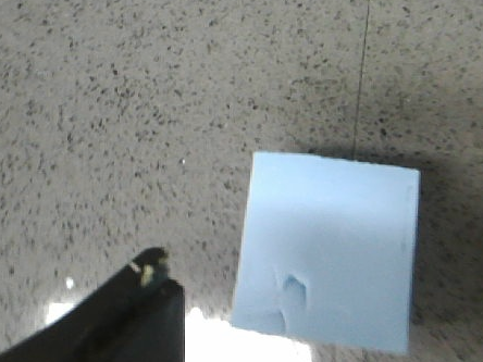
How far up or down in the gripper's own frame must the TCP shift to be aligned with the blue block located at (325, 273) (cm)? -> 3.7 cm down.
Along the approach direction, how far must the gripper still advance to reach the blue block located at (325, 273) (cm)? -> 5.7 cm forward.
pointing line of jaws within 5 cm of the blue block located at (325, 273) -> Yes.
